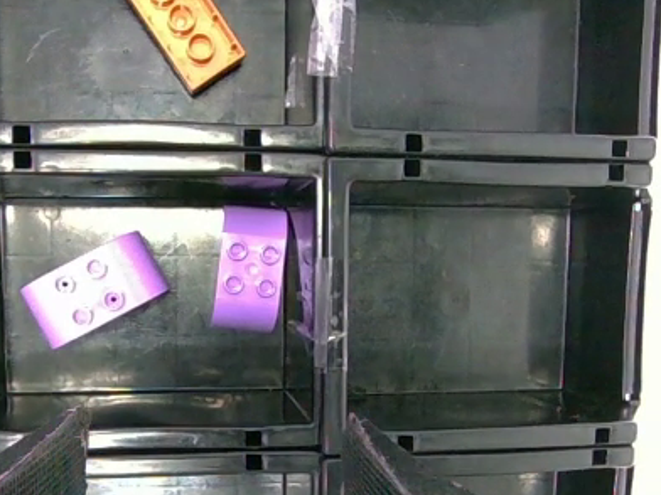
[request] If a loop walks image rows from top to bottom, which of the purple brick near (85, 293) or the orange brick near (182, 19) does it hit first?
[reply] the orange brick
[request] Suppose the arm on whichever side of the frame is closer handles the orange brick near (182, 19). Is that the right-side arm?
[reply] no
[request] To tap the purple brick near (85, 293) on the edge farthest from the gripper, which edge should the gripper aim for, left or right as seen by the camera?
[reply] left
